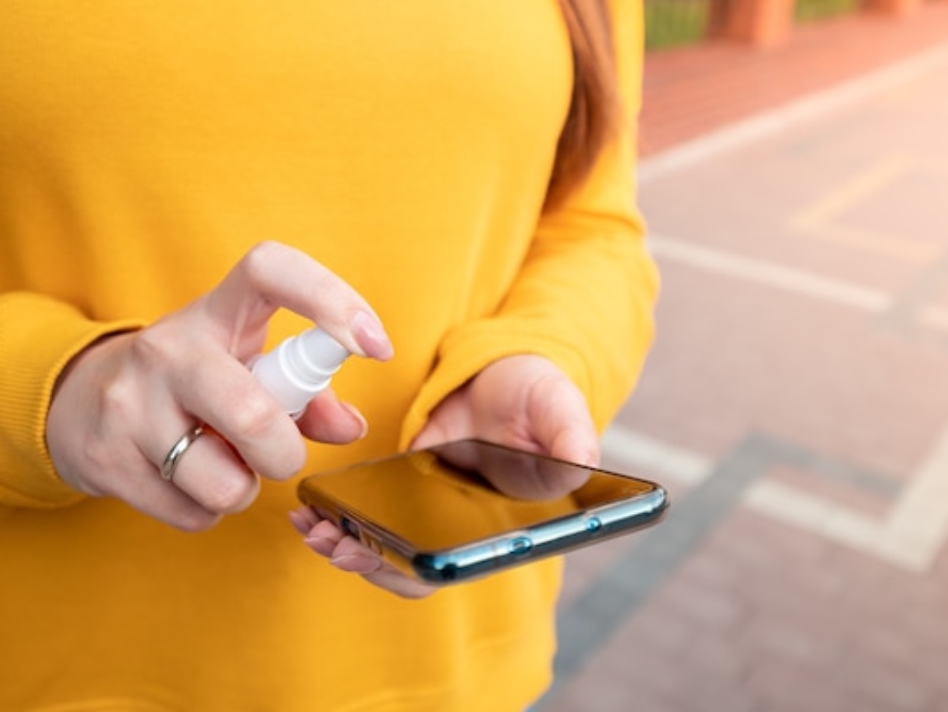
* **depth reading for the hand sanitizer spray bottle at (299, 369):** 0.467 meters.
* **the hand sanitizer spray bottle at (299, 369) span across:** 0.023 meters.
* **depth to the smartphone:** 0.528 meters.
